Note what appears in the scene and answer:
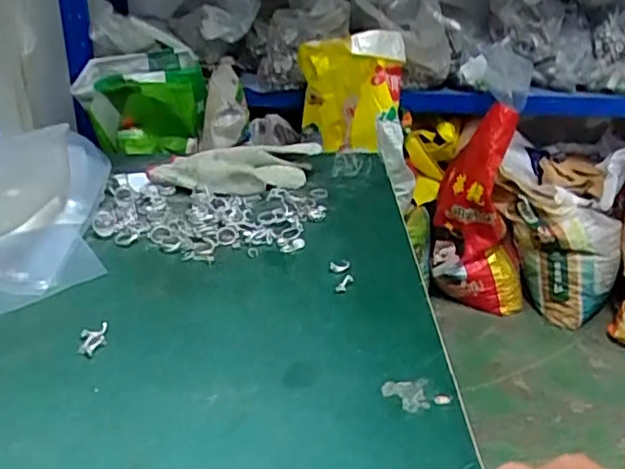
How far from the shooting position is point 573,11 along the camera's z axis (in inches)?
75.26

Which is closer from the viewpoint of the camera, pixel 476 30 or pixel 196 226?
pixel 196 226

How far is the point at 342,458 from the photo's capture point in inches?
15.29

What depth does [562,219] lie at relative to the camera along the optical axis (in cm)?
177.5

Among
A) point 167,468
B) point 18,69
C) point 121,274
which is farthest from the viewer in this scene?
point 18,69

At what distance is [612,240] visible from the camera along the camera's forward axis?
1.767 meters

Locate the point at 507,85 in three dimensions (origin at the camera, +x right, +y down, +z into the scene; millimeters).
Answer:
(547, -416, 1762)

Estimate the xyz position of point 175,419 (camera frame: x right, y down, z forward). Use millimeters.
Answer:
(-92, 123, 419)

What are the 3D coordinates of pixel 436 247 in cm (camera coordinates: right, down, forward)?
(36.8, 3.9, 185.9)

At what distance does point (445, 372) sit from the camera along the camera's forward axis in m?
0.457

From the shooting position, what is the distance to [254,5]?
1.841 metres

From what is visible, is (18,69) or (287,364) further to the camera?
(18,69)

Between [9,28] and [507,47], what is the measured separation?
1475mm

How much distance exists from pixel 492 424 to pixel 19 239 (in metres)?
1.231

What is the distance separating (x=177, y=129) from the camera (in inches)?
71.86

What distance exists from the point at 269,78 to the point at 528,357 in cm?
107.0

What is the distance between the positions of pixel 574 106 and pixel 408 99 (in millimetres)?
500

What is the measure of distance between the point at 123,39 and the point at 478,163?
1.013 metres

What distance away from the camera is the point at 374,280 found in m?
0.570

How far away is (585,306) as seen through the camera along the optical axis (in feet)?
5.892

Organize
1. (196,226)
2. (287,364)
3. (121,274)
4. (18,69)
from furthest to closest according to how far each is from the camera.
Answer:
(18,69)
(196,226)
(121,274)
(287,364)

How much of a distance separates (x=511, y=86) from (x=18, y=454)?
5.418 feet
